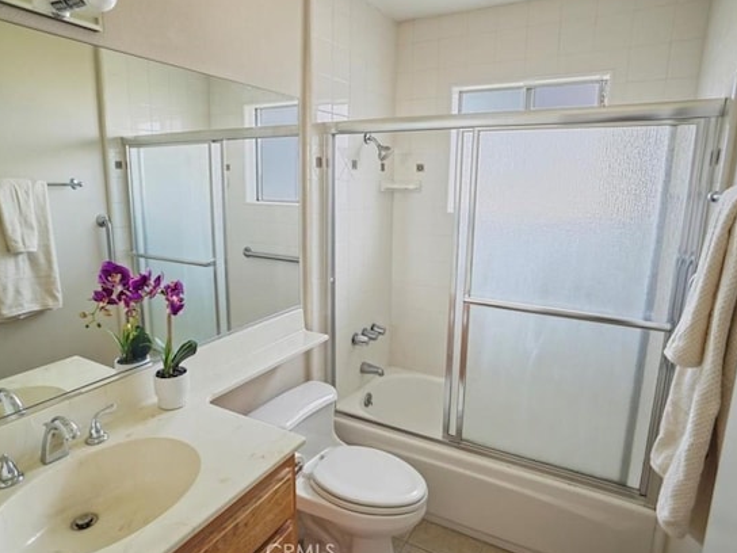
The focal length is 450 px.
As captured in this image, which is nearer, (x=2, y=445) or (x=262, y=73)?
(x=2, y=445)

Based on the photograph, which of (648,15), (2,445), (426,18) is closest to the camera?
(2,445)

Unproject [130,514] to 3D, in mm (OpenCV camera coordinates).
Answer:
(-593, 593, 1111)

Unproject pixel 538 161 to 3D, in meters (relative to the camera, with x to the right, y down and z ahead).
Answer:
(0.71, -0.48, 1.89)

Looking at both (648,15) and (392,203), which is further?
(392,203)

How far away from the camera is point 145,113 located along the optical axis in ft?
4.61

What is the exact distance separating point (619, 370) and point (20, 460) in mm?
2053

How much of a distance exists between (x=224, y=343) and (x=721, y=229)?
1599 millimetres

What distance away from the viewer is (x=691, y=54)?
7.25 feet

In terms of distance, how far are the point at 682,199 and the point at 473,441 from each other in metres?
1.34

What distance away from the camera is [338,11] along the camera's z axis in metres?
2.21

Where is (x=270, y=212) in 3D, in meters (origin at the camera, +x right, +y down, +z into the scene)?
(-0.44, -0.29, 2.00)

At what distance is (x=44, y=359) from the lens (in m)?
1.19

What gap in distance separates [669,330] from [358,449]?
51.4 inches

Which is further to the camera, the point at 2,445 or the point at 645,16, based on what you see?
the point at 645,16

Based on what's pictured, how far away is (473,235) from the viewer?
2044mm

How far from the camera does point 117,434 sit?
1.24 meters

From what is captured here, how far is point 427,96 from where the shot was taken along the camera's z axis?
287 cm

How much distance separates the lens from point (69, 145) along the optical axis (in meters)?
1.20

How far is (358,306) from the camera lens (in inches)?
107

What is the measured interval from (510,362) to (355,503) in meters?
0.95

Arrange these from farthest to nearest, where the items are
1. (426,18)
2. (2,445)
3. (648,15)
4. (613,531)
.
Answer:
(426,18) > (648,15) > (613,531) > (2,445)

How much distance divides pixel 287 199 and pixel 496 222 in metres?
0.95
